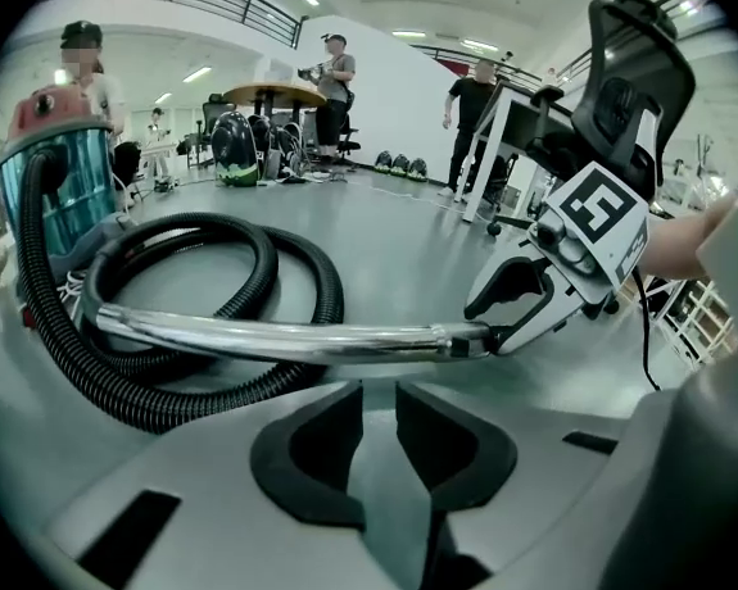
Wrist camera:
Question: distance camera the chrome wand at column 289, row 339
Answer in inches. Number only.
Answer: 5

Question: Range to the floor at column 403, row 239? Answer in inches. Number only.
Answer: 23

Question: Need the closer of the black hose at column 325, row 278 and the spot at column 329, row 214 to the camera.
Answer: black hose at column 325, row 278

